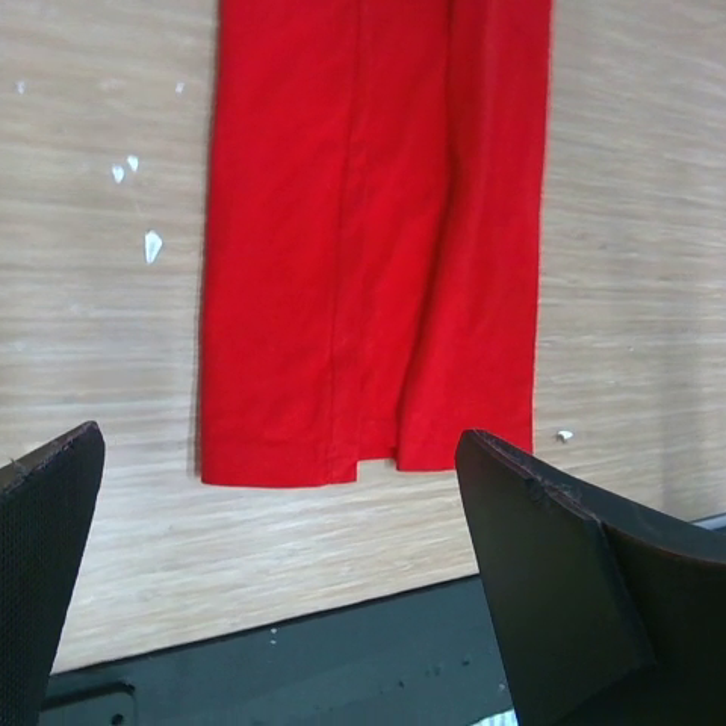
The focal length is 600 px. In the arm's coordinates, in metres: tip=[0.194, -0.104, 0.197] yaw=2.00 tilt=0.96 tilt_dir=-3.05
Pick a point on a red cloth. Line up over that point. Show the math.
Red cloth: at (378, 159)
Spot straight below the gripper: (135, 400)
Error right in the image ≈ 0.151 m
Error up in the image ≈ 0.151 m
Image right, in the arm's axes = (cos(yaw), sin(yaw)) = (cos(2.00), sin(2.00)) = (-0.416, 0.909)
Image up, in the arm's axes = (-sin(yaw), cos(yaw)) = (-0.909, -0.416)
Move = error right · image right + error up · image up = 0.151 · (-0.416, 0.909) + 0.151 · (-0.909, -0.416) = (-0.200, 0.074) m
Goal = tip + move = (0.194, -0.104) + (-0.200, 0.074) = (-0.006, -0.030) m
Length of the move = √((-0.200)² + 0.074²) = 0.213 m
Lined up before the move (within 0.02 m)? 0.213 ≥ 0.02, so no
